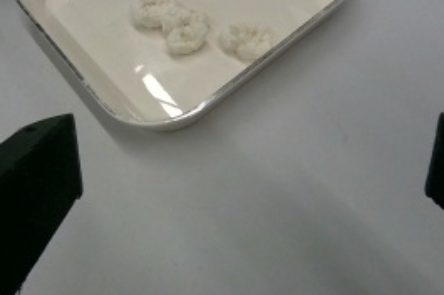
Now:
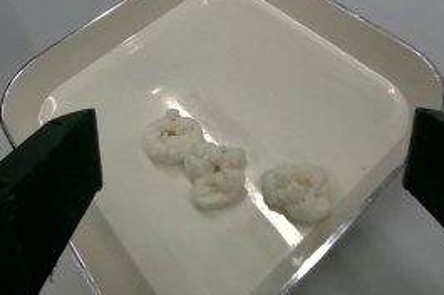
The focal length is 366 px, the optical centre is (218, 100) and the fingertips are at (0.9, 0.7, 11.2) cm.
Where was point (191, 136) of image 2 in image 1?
[167, 5]
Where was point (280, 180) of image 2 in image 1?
[233, 29]
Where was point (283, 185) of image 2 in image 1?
[236, 33]
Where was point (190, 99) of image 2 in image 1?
out of view
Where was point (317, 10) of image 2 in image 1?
out of view
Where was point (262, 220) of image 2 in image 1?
[218, 61]
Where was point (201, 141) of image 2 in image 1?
[175, 6]
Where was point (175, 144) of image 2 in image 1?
[154, 10]
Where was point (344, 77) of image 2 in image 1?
out of view
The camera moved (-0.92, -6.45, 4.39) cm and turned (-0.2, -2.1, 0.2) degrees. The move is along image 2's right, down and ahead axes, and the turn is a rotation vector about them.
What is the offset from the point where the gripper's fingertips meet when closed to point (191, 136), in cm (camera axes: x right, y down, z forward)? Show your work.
In image 1: (167, 5)
Lens distortion: small
Corrected for the turn = (167, 5) rotated by (0.2, 2.1, -0.2) degrees = (180, 4)
Disparity in y = 4 - 136 = -132 px
Pixels from centre = 4 - 100 = -96 px
Depth = (focal length · move down - pixels from centre · move ahead) / disparity = (366 · (-6.45) - (-96) · 4.39) / (-132) = (-2360.7 - (-421.44)) / (-132) = -1939.26 / (-132) = 14.7 cm
Right of the camera = (x - centre x) · depth / focal length = (191 - 218) · 14.7 / 366 = -1.1 cm
Down from the camera = (y - centre y) · depth / focal length = (136 - 100) · 14.7 / 366 = 1.4 cm
From the fingertips = (right, down, depth) - fingertips = (-1.1, 1.4, 14.7) - (0.9, 0.7, 11.2) = (-2.0, 0.7, 3.5) cm
Between the fingers? no
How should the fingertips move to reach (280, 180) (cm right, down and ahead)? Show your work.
In image 1: (233, 29)
Lens distortion: small
Corrected for the turn = (233, 29) rotated by (0.2, 2.1, -0.2) degrees = (246, 27)
Disparity in y = 27 - 180 = -153 px
Pixels from centre = 27 - 100 = -73 px
Depth = (focal length · move down - pixels from centre · move ahead) / disparity = (366 · (-6.45) - (-73) · 4.39) / (-153) = (-2360.7 - (-320.47)) / (-153) = -2040.23 / (-153) = 13.3 cm
Right of the camera = (x - centre x) · depth / focal length = (280 - 218) · 13.3 / 366 = 2.3 cm
Down from the camera = (y - centre y) · depth / focal length = (180 - 100) · 13.3 / 366 = 2.9 cm
From the fingertips = (right, down, depth) - fingertips = (2.3, 2.9, 13.3) - (0.9, 0.7, 11.2) = (1.4, 2.2, 2.1) cm
Between the fingers? no
